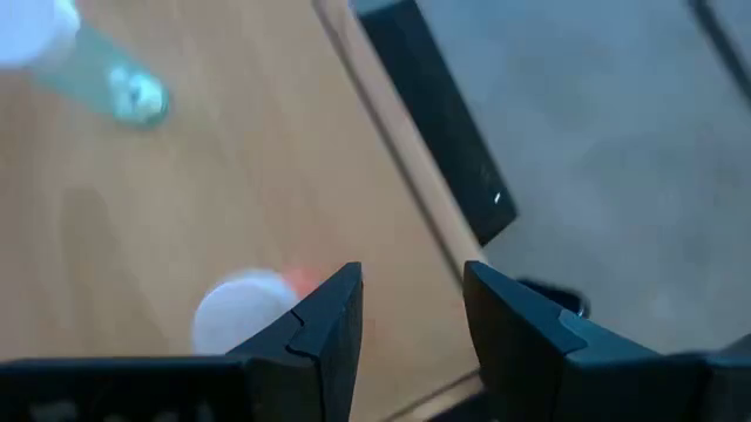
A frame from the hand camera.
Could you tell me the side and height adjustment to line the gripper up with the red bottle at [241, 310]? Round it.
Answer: 5 cm to the left and 0 cm down, then it's aligned.
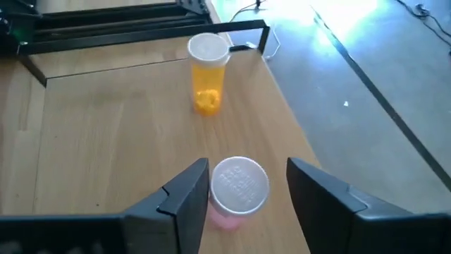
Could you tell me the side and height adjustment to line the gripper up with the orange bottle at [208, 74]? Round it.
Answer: 2 cm to the left and 4 cm up, then it's aligned.
